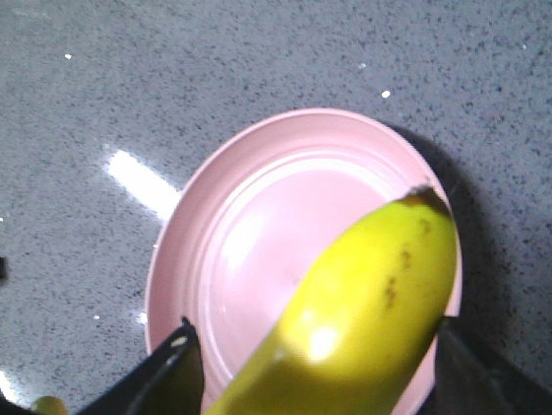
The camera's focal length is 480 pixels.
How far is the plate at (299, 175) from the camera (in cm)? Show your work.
True span ~ 18.6 cm
Edges: (147, 334), (387, 127)
Span in the image = sqrt((387 - 147)**2 + (334 - 127)**2) = 317 px
Depth = focal length * true span / span in the image = 480 * 18.6 / 317 = 28.2 cm
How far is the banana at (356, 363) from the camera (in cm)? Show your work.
True span ~ 3.4 cm
Edges: (284, 310), (399, 395)
Span in the image = sqrt((399 - 284)**2 + (395 - 310)**2) = 143 px
Depth = focal length * true span / span in the image = 480 * 3.4 / 143 = 11.4 cm
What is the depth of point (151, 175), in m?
0.378
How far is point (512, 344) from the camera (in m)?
0.217
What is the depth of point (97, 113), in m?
0.439
